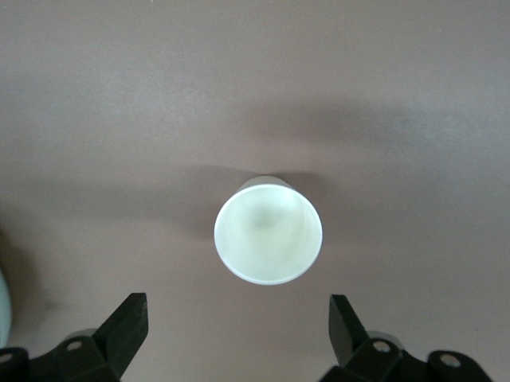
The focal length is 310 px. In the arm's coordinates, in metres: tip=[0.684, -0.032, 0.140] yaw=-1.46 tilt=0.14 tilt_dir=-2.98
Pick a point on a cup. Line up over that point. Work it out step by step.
Cup: at (268, 227)
Where the gripper would land: (245, 224)
Error right in the image ~ 0.022 m
Error up in the image ~ -0.003 m
Image right, in the arm's axes = (cos(yaw), sin(yaw)) = (cos(-1.46), sin(-1.46)) = (0.111, -0.994)
Image up, in the arm's axes = (-sin(yaw), cos(yaw)) = (0.994, 0.111)
Move = error right * image right + error up * image up = 0.022 * (0.111, -0.994) + (-0.003) * (0.994, 0.111) = (-0.001, -0.022) m
Goal = tip + move = (0.684, -0.032) + (-0.001, -0.022) = (0.683, -0.054) m
Distance to move = sqrt((-0.001)**2 + (-0.022)**2) = 0.022 m
Already lined up (within 0.02 m)? 0.022 >= 0.02, so no
